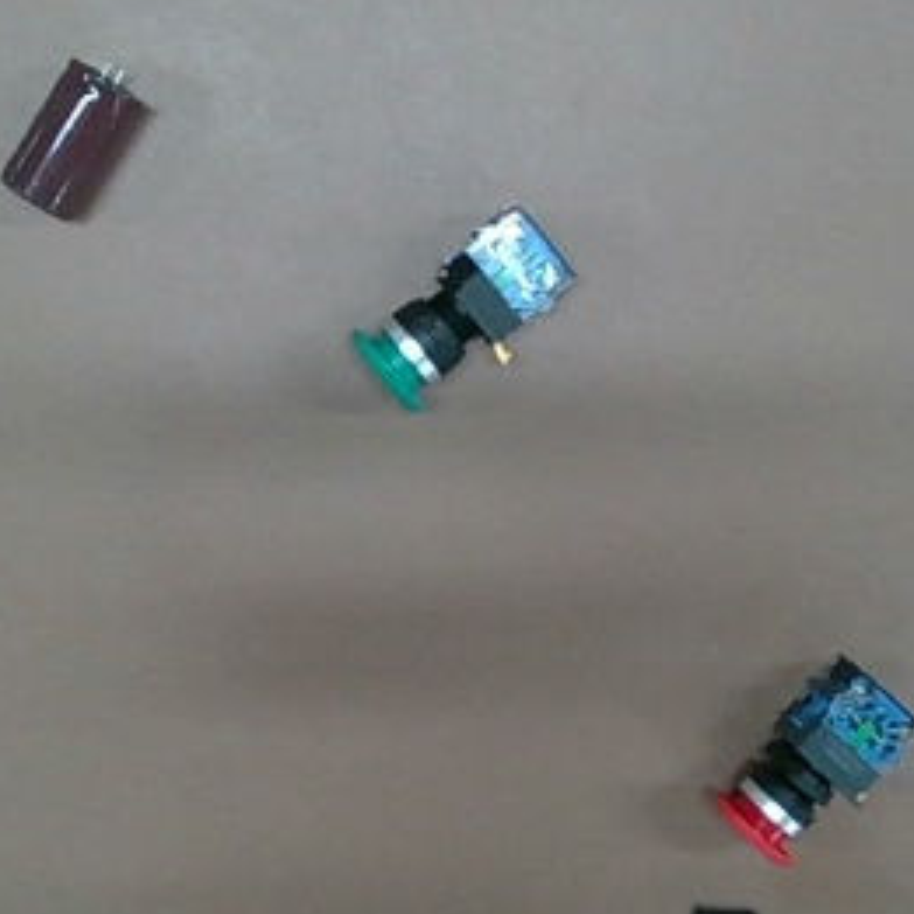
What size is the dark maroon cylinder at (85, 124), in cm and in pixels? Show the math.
Physical size: about 5.4 cm
Opposite edges: (38, 203), (118, 71)
Apparent size = sqrt((118 - 38)^2 + (203 - 71)^2) = 154 px
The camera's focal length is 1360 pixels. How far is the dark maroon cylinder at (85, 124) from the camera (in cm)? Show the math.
Depth = focal length * physical size / apparent size = 1360 * 5.4 / 154 = 47.7 cm
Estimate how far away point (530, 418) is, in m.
0.515
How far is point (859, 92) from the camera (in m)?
0.494
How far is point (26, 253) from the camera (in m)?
0.505
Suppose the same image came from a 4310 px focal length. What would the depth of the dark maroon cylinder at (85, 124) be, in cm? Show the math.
Depth = focal length * physical size / apparent size = 4310 * 5.4 / 154 = 151.1 cm
